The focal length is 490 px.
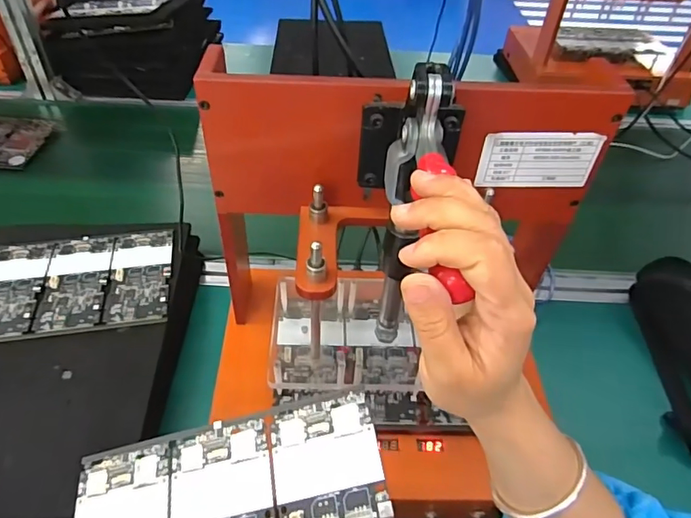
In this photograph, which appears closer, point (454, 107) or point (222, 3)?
point (454, 107)

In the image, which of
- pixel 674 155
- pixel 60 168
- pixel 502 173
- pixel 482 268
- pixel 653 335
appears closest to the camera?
pixel 482 268

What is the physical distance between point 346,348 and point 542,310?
0.302 meters

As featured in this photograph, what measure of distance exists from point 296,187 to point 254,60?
1.045 meters

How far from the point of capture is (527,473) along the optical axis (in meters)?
0.278

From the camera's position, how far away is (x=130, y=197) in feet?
3.509

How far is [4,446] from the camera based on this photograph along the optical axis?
44.7 centimetres

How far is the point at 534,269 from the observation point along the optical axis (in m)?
0.461

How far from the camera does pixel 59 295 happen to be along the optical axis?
542mm

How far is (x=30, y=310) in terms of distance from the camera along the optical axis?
1.726 feet

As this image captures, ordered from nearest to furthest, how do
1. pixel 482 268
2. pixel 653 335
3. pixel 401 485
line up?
pixel 482 268, pixel 401 485, pixel 653 335

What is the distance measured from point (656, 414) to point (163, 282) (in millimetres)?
567

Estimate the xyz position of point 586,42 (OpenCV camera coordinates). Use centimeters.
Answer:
(48.8, -44.0, 98.4)

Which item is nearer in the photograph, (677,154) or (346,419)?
(346,419)

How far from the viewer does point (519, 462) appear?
0.276m

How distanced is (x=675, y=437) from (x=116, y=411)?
1.860 ft

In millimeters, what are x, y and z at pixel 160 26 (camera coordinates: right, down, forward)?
(-359, -450, 914)

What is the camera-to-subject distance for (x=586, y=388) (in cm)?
60.0

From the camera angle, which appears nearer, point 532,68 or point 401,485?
point 401,485

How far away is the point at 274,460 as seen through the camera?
320 millimetres

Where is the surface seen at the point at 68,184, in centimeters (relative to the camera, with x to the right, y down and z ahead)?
(-56.9, -15.5, 98.3)

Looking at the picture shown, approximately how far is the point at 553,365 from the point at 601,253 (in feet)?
1.122

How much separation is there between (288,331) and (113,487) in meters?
0.210
